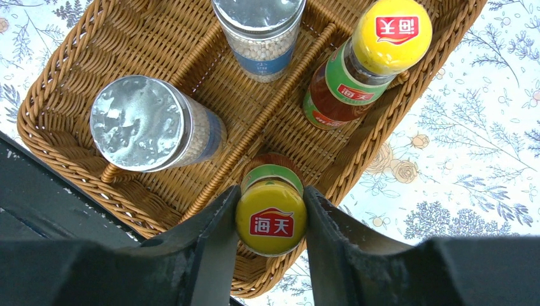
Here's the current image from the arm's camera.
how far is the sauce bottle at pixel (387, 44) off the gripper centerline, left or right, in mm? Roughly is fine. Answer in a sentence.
Compared with the fingertips, the sauce bottle at pixel (387, 44) sits off to the side by 51 millimetres to the right.

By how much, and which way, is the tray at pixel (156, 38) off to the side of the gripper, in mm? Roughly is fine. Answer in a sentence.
The off-center distance of the tray at pixel (156, 38) from the gripper centerline is 130 millimetres to the left.

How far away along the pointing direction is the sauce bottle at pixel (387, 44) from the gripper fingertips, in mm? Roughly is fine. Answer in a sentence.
The approach-axis offset between the TCP and the sauce bottle at pixel (387, 44) is 32 millimetres.

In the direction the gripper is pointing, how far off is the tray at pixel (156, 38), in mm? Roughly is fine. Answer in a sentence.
Only counting the approach direction, the tray at pixel (156, 38) is forward of the fingertip plane by 215 millimetres.

